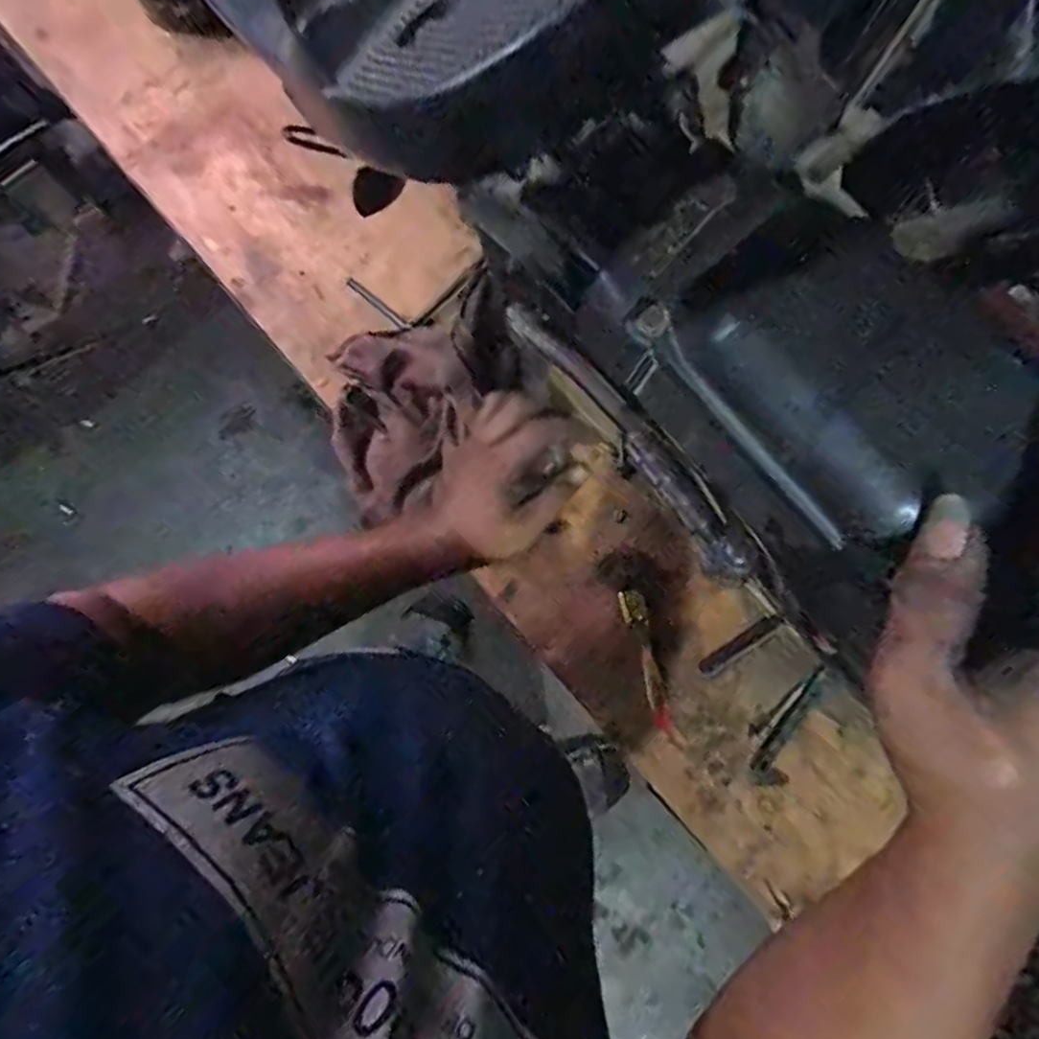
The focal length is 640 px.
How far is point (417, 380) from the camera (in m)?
0.605
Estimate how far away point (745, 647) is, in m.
0.580
